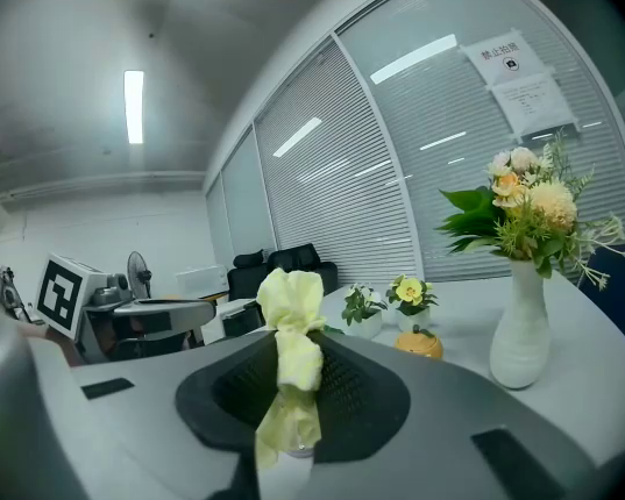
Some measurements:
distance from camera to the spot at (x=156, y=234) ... 249.3 centimetres
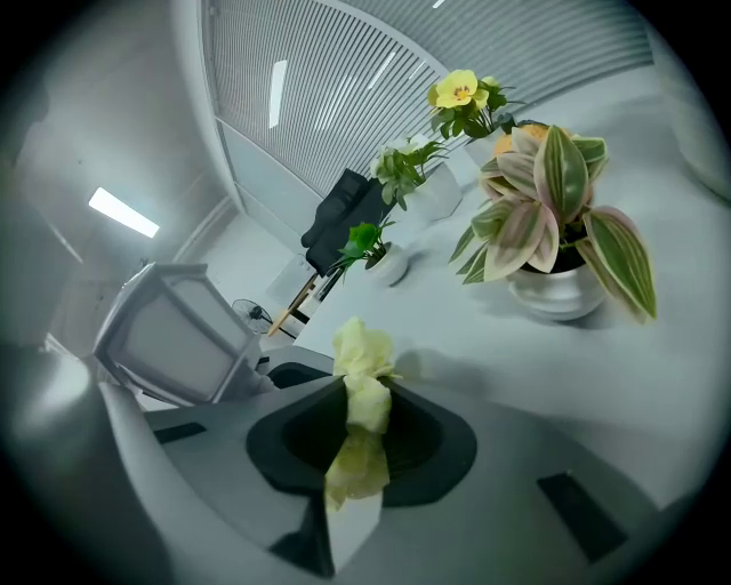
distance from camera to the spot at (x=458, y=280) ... 15.4 centimetres
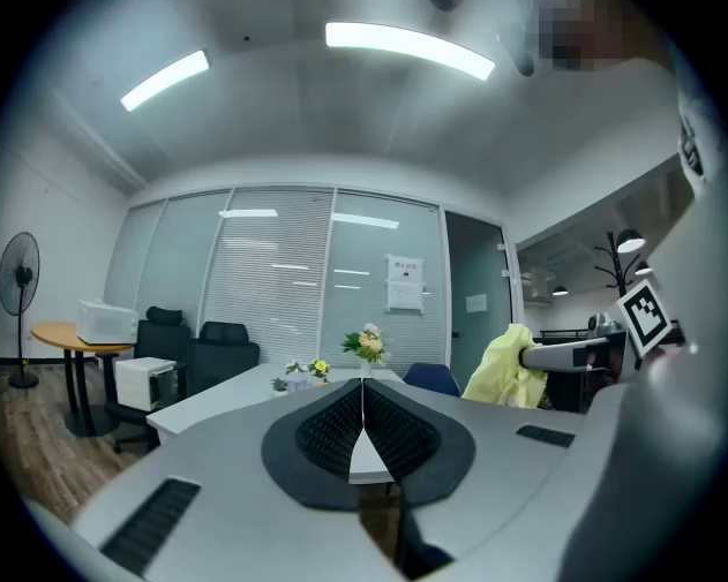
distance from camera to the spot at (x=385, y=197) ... 167.1 centimetres
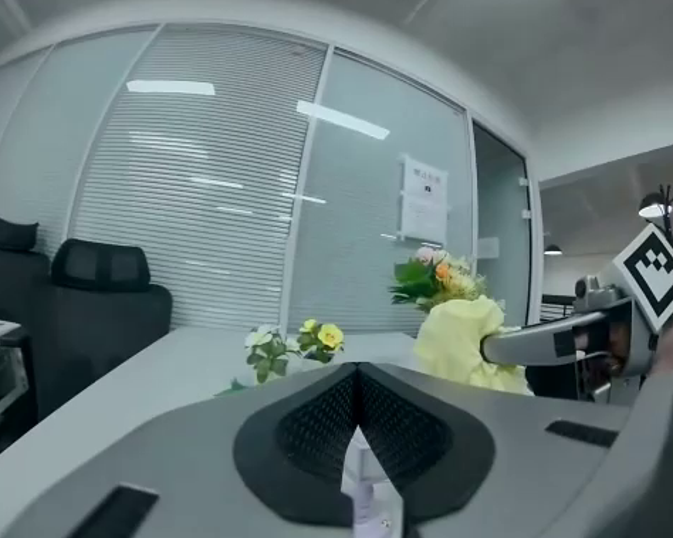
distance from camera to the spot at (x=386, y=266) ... 106.4 centimetres
